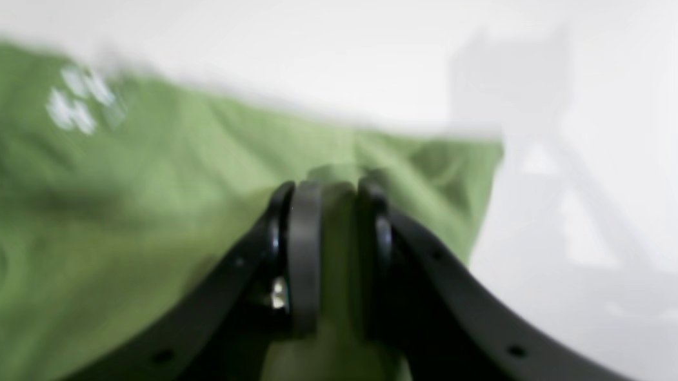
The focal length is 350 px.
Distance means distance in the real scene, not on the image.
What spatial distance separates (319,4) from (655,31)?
0.128 meters

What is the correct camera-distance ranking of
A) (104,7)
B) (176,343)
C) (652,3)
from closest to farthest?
(176,343)
(652,3)
(104,7)

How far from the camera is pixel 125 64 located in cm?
16.8

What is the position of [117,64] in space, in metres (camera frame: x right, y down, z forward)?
(-0.105, -0.060, 0.168)

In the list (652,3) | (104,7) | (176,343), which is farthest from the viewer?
(104,7)

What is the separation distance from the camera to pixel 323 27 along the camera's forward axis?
15.2 centimetres

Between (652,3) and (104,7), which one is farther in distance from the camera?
(104,7)

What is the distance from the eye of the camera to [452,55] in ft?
0.470

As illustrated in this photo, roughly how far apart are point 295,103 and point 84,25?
0.131m

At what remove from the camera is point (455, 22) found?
0.470 feet

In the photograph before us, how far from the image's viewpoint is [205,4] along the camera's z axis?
0.167 m

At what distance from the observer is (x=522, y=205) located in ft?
0.453

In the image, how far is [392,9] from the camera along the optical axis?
0.147m

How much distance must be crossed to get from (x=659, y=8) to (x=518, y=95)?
0.056m

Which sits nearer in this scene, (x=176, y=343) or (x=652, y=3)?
(x=176, y=343)

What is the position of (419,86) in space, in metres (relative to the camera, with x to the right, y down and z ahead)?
(0.033, -0.042, 0.145)

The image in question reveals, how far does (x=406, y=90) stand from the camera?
0.146 m

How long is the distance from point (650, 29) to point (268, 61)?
0.148 metres

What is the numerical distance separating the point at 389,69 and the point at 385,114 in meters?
0.018

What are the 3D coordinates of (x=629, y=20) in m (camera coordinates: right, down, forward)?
(0.107, -0.063, 0.132)

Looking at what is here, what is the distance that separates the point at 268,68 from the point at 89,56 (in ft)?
0.299

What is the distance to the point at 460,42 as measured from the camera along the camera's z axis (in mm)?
143
